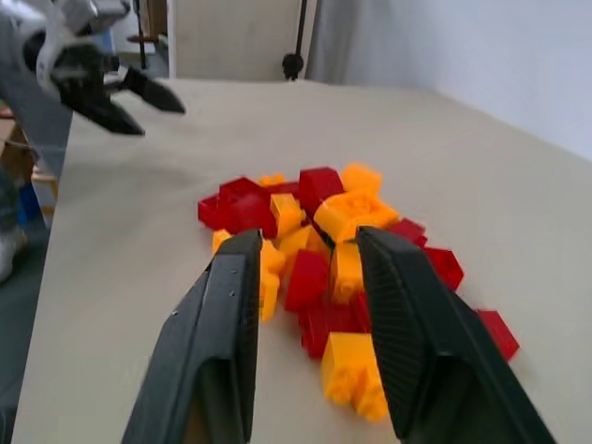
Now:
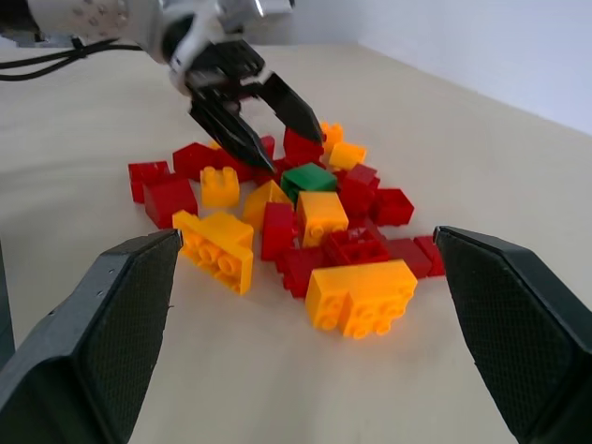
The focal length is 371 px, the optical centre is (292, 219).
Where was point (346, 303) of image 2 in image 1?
[362, 377]
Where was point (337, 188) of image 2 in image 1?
hidden
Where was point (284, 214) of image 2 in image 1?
[315, 263]
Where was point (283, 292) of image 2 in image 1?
[300, 350]
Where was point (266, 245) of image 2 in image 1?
[291, 295]
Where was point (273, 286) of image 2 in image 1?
[291, 340]
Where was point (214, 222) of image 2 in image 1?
hidden
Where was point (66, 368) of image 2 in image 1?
on the gripper
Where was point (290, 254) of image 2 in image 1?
[314, 309]
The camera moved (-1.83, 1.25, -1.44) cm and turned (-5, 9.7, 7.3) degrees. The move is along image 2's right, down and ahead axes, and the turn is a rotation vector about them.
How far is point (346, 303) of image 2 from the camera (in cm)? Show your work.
Same point in image 1: (362, 377)
Lens distortion: small
Without the rotation = (362, 377) rotated by (5, -9.7, -7.3) degrees = (314, 332)
Parallax in x = 314 - 346 = -32 px
Pixels from centre = 314 - 292 = 22 px
Depth = (focal length * move right - pixels from centre * move ahead) / parallax = (371 * (-1.83) - 22 * (-1.44)) / (-32) = (-678.93 - (-31.68)) / (-32) = -647.25 / (-32) = 20.2 cm
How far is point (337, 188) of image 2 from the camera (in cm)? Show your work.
Same point in image 1: hidden, so can't triangulate
Estimated depth: about 30.7 cm
